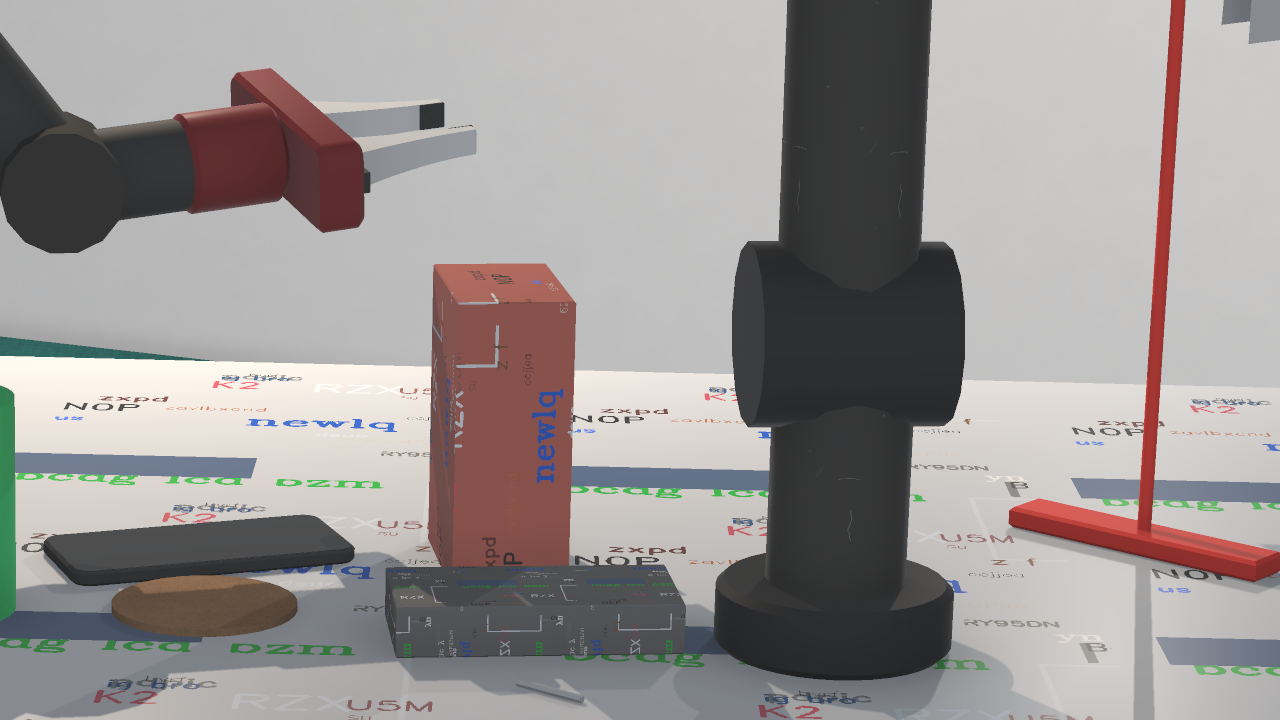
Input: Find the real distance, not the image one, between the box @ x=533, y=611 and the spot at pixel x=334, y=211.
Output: 0.30 m
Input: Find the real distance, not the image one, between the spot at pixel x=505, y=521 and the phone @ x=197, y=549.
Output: 0.17 m
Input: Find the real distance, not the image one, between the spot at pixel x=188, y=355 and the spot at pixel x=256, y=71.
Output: 3.06 m
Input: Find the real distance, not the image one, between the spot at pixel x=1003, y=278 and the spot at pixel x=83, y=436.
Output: 2.63 m
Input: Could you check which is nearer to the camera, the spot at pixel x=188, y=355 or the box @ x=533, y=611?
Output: the box @ x=533, y=611
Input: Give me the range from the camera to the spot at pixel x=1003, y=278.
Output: 4.74 m
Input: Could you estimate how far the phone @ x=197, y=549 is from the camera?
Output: 1.97 m
